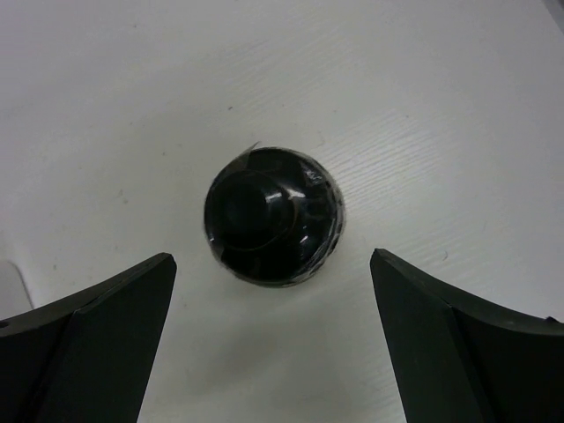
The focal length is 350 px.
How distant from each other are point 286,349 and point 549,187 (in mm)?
208

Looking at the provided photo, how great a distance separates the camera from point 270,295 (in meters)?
0.243

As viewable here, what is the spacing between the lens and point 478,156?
0.773 feet

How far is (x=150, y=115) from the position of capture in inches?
10.50

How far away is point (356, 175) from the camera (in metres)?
0.244

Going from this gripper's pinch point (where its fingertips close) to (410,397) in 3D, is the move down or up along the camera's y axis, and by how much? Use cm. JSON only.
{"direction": "down", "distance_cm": 3.6}

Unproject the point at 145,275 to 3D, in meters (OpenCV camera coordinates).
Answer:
(-0.047, 0.021, 0.119)

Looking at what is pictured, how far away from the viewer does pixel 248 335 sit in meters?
0.243

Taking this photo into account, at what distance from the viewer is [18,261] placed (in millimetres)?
269

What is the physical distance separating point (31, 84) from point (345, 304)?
30.5 cm

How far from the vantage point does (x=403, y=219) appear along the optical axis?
23.7cm

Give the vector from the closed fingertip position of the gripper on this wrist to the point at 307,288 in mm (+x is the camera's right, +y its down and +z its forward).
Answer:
(21, 32, 92)

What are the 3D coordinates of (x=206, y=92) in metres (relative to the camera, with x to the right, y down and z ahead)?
(-0.058, -0.093, 0.263)

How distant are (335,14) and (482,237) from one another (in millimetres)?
192

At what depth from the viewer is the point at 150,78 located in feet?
0.885

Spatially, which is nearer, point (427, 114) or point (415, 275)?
point (415, 275)

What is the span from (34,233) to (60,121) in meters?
0.092

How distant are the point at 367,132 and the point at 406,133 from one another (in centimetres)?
2.7

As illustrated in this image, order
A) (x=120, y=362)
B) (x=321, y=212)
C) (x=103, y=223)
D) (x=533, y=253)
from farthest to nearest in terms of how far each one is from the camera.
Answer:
(x=103, y=223), (x=533, y=253), (x=321, y=212), (x=120, y=362)

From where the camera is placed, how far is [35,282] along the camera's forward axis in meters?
0.266

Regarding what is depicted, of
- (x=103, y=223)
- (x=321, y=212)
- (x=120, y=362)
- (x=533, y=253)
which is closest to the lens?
(x=120, y=362)

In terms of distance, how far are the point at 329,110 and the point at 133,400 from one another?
0.694 feet

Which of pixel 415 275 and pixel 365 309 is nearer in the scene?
pixel 415 275

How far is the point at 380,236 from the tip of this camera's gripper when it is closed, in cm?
11.4

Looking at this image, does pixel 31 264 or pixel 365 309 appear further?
pixel 31 264

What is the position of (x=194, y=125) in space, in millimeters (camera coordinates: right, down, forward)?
(-67, -67, 262)

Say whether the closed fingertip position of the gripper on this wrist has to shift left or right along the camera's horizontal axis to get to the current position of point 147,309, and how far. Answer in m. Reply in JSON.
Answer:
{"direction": "left", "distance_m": 0.042}
